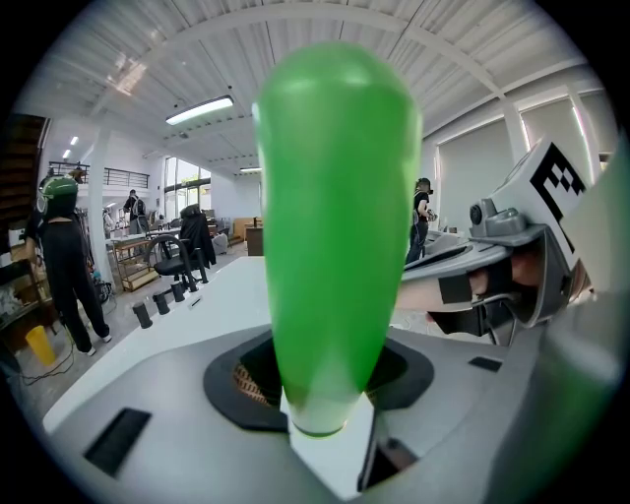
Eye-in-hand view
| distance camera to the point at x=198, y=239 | 5 feet |
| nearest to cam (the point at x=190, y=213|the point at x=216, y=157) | the point at x=190, y=213 |
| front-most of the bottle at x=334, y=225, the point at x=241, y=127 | the bottle at x=334, y=225 |
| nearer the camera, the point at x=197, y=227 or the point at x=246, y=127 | the point at x=197, y=227 |
